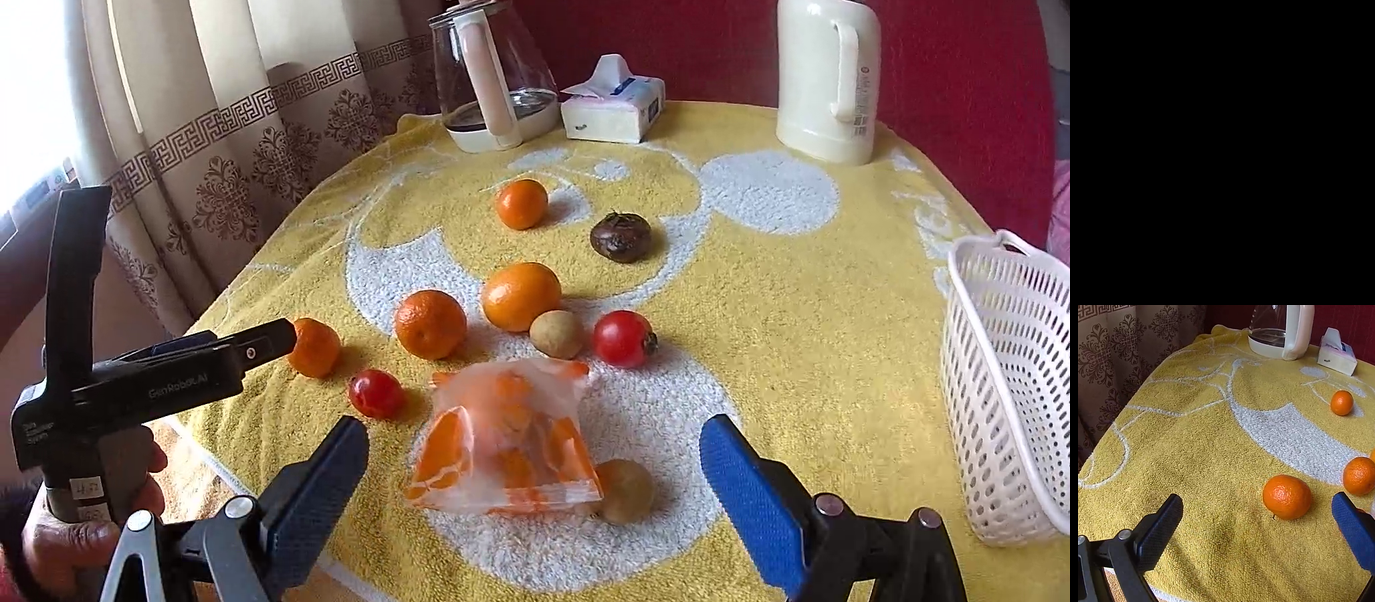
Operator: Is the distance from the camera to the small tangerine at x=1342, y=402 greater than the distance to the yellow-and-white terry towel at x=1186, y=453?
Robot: Yep.
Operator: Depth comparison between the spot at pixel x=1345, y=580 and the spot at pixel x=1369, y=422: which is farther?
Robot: spot at pixel x=1369, y=422
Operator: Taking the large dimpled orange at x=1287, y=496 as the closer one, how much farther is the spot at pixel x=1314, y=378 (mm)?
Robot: 167
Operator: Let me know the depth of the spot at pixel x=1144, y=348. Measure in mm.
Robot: 548
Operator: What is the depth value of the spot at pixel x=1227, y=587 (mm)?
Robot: 111
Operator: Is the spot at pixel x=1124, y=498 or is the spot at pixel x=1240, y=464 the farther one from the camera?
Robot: spot at pixel x=1240, y=464
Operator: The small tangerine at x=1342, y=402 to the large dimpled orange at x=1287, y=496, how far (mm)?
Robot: 185
